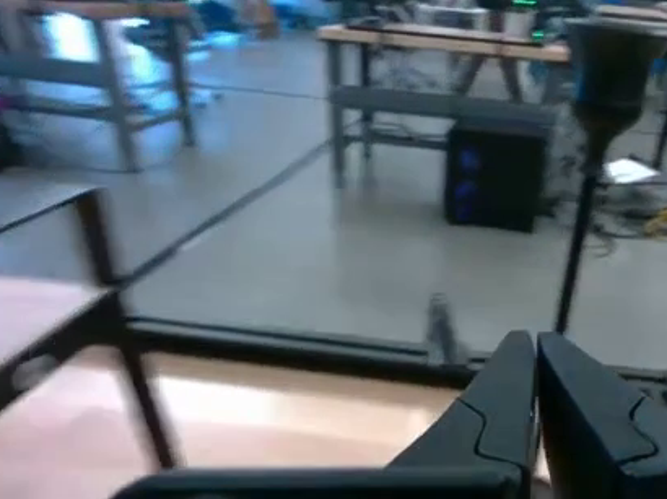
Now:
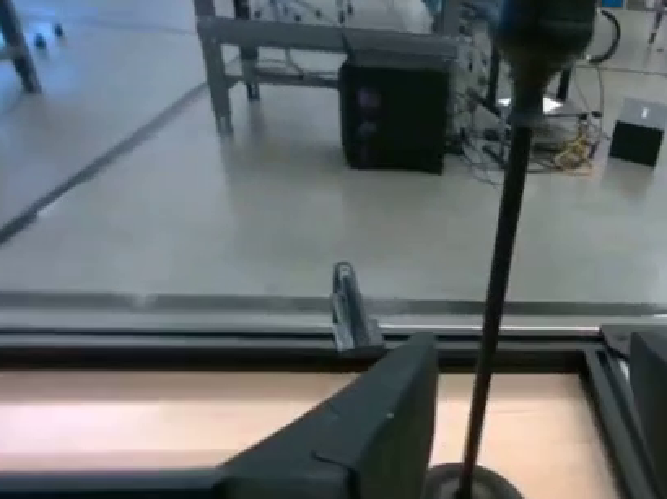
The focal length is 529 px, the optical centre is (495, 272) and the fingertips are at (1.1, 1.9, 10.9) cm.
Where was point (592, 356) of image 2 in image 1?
[657, 396]
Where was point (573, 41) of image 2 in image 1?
[628, 110]
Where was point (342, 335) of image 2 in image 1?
[434, 354]
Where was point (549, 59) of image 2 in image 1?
[612, 130]
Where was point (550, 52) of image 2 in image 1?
[614, 124]
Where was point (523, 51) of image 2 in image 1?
[592, 117]
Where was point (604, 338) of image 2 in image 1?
out of view
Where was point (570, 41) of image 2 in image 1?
[626, 110]
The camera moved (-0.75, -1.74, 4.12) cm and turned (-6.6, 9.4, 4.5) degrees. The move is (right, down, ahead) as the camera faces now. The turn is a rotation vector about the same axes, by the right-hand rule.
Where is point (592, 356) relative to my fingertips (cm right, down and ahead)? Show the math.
Same point in image 1: (657, 396)
Lens distortion: small
With the camera's turn undone = (657, 396) rotated by (6.6, -9.4, -4.5) degrees = (570, 321)
Parallax in y = 321 - 356 = -35 px
Pixels from centre = 321 - 272 = 49 px
Depth = (focal length * move down - pixels from centre * move ahead) / parallax = (529 * (-1.74) - 49 * 4.12) / (-35) = (-920.46 - 201.88) / (-35) = -1122.34 / (-35) = 32.1 cm
Right of the camera = (x - centre x) * depth / focal length = (592 - 495) * 32.1 / 529 = 5.9 cm
Down from the camera = (y - centre y) * depth / focal length = (356 - 272) * 32.1 / 529 = 5.1 cm
Offset = (right, down, depth) - fingertips = (5.9, 5.1, 32.1) - (1.1, 1.9, 10.9) = (4.8, 3.2, 21.2) cm
Would closing now pinch that exact spot? no
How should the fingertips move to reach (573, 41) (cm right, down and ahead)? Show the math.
Same point in image 1: (628, 110)
Lens distortion: small
With the camera's turn undone = (628, 110) rotated by (6.6, -9.4, -4.5) degrees = (527, 39)
Parallax in x = 527 - 573 = -46 px
Pixels from centre = 527 - 495 = 32 px
Depth = (focal length * move right - pixels from centre * move ahead) / parallax = (529 * (-0.75) - 32 * 4.12) / (-46) = (-396.75 - 131.84) / (-46) = -528.59 / (-46) = 11.5 cm
Right of the camera = (x - centre x) * depth / focal length = (573 - 495) * 11.5 / 529 = 1.7 cm
Down from the camera = (y - centre y) * depth / focal length = (41 - 272) * 11.5 / 529 = -5.0 cm
Offset = (right, down, depth) - fingertips = (1.7, -5.0, 11.5) - (1.1, 1.9, 10.9) = (0.6, -6.9, 0.6) cm
Would closing now pinch that exact spot? no
